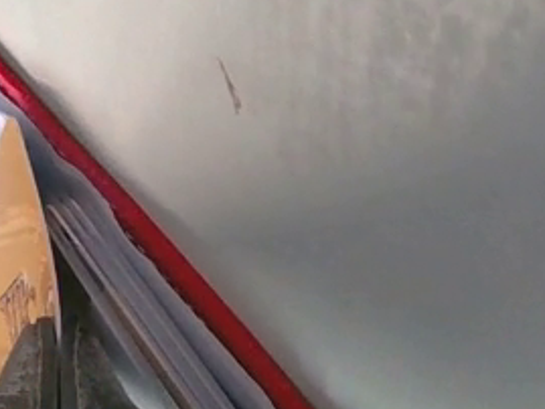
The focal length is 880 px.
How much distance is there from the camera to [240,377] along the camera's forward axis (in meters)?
0.133

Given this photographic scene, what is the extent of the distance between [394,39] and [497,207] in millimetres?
18

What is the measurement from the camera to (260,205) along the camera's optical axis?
11.5 cm

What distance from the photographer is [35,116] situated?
14.3cm

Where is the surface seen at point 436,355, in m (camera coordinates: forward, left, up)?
(0.105, -0.018, -0.017)

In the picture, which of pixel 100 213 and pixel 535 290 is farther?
pixel 100 213

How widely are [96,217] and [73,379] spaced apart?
39mm

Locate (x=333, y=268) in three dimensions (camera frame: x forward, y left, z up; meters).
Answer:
(0.110, -0.007, -0.008)

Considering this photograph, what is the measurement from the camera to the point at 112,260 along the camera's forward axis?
0.140 metres

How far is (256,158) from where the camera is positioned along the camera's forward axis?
0.362 ft

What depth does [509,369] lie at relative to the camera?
9.8 cm

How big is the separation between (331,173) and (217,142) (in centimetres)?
1.8

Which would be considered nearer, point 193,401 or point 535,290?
point 535,290

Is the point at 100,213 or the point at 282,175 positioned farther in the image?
the point at 100,213

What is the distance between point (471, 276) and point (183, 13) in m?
0.044

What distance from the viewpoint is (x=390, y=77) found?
89 millimetres

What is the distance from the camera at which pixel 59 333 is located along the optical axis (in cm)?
13.1

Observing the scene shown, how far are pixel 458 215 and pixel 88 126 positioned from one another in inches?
2.61

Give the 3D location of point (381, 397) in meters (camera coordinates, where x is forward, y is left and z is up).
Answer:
(0.116, -0.013, -0.025)

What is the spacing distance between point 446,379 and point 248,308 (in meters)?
0.034

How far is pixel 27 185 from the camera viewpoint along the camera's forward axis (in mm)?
142
